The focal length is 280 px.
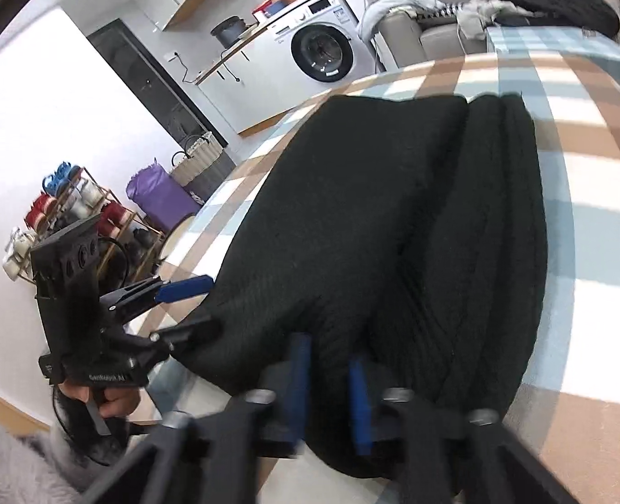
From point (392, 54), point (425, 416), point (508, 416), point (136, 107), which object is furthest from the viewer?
point (136, 107)

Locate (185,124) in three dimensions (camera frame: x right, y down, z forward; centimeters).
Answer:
(-166.0, -171.3, 314.5)

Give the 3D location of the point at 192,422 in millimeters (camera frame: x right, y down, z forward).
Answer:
(-34, 48, 63)

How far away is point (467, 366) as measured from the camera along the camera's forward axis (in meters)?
0.102

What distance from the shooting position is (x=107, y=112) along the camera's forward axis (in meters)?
1.542

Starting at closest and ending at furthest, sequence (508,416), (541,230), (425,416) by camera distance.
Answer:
(425,416) → (508,416) → (541,230)

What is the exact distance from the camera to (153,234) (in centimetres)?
163.3

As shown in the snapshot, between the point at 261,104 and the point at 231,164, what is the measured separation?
4.280ft

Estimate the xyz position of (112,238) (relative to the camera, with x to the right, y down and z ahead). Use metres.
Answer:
(-1.211, -0.103, 1.381)

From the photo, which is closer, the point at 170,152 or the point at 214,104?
the point at 170,152

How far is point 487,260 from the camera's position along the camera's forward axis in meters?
0.125

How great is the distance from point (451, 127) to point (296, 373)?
0.696ft

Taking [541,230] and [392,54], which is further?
[392,54]

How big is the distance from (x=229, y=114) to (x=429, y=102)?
135.28 inches

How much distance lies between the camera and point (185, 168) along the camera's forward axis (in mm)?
1620

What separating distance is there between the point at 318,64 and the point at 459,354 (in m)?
2.470

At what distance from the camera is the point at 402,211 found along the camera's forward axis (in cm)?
15.8

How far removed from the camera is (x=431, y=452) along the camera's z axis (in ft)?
0.160

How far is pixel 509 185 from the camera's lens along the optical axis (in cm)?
14.3

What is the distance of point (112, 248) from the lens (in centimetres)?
137.7

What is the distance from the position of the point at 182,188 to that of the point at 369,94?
5.273 feet

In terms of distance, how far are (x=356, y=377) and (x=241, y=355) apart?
86 mm

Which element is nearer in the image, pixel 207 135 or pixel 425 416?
pixel 425 416
